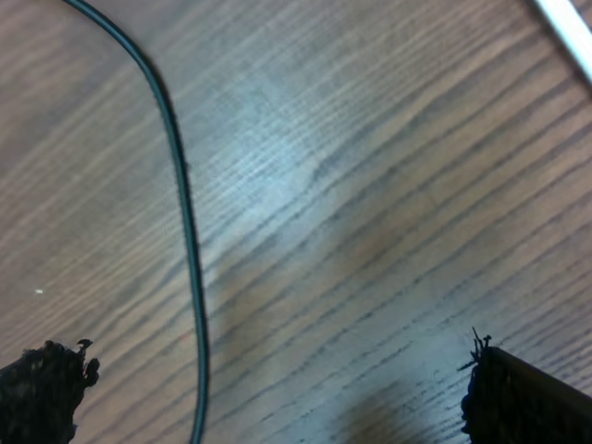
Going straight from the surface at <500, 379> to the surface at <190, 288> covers 130 mm.
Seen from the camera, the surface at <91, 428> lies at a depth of 190 mm.
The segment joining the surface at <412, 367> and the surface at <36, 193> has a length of 187 mm.
